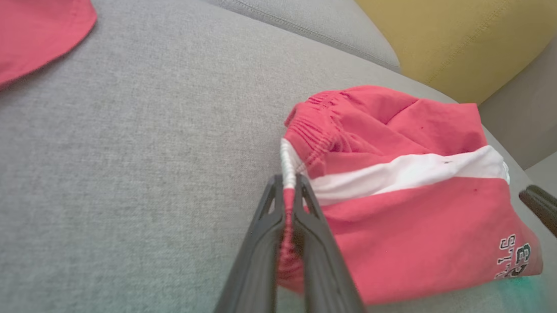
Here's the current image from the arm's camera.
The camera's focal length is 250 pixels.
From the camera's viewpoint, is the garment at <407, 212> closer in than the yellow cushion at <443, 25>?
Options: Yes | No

Yes

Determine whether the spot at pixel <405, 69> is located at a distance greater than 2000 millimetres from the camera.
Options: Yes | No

No

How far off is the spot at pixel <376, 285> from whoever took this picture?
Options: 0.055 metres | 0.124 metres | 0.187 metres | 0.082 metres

0.124 metres

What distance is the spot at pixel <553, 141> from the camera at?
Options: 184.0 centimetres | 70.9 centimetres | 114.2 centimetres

70.9 centimetres

